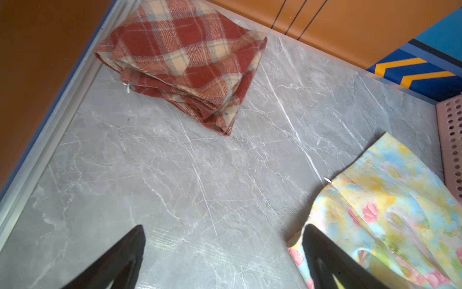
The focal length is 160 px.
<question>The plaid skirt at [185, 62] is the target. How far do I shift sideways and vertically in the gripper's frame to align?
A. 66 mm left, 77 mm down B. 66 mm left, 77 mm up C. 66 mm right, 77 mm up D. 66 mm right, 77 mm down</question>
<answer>B.</answer>
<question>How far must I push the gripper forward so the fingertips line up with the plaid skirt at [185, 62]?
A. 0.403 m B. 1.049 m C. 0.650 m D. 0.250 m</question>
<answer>D.</answer>
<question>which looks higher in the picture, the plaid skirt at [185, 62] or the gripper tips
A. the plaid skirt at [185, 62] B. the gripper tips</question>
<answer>A.</answer>
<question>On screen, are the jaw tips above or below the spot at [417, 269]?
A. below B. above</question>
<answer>B.</answer>
